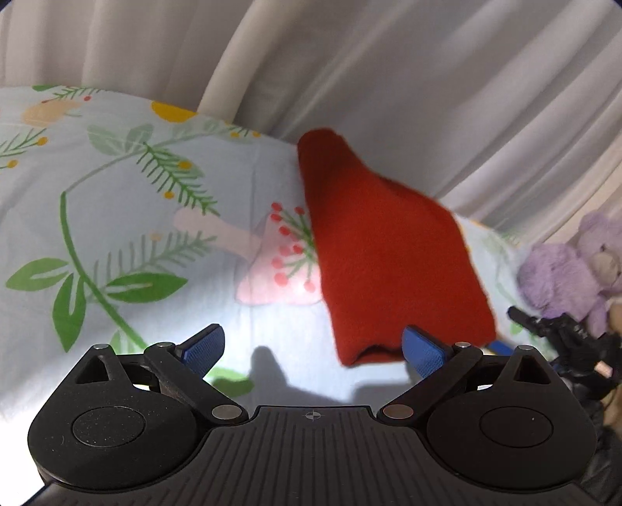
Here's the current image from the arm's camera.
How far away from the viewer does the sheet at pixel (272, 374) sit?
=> 18.3 cm
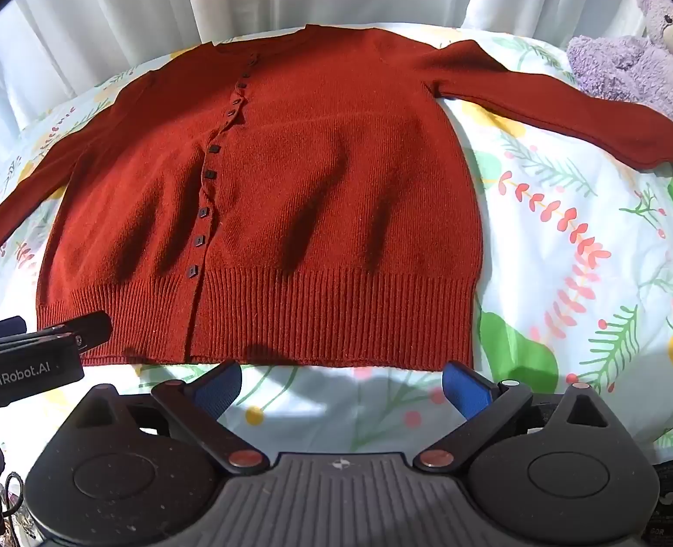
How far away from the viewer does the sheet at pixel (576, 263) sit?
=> 22.0 cm
